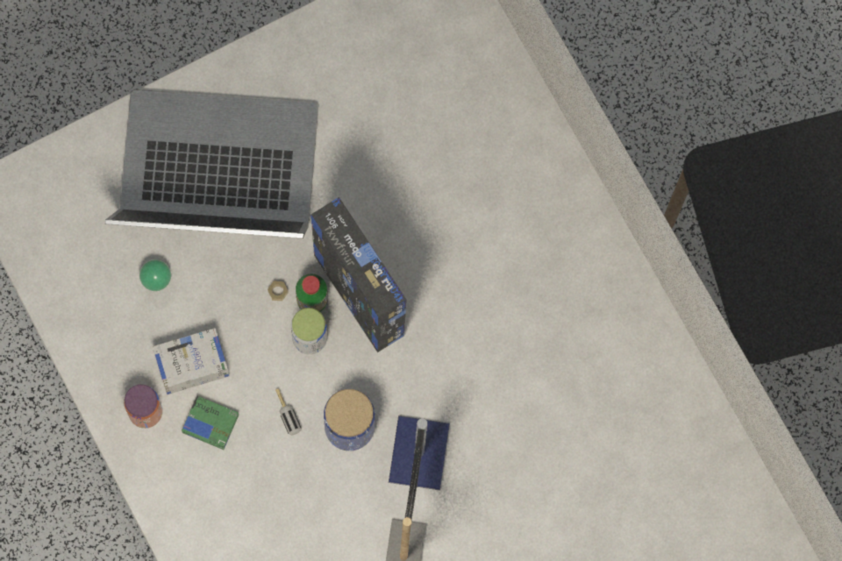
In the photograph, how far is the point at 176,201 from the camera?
16.309 feet

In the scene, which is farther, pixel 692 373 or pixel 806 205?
pixel 806 205

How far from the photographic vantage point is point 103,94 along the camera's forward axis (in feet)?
19.10

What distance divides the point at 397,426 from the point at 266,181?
50.5cm

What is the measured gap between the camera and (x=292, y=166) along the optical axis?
196.51 inches

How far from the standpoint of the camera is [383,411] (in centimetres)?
490.2

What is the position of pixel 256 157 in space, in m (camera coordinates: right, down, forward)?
(-0.296, -0.222, 4.994)

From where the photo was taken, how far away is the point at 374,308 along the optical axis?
4645 millimetres

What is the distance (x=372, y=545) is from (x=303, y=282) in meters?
0.47

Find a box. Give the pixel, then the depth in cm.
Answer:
(210,422), 486.4 cm

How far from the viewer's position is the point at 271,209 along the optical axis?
16.311 feet

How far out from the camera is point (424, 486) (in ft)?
15.94

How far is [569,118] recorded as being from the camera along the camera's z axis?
5.00 meters

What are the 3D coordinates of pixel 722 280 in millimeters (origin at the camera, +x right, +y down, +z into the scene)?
(574, -1, 5280)

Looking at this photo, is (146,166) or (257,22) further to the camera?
(257,22)

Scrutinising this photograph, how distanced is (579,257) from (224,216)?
0.64 meters

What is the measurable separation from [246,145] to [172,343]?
0.40 m

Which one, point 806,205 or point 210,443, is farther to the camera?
point 806,205
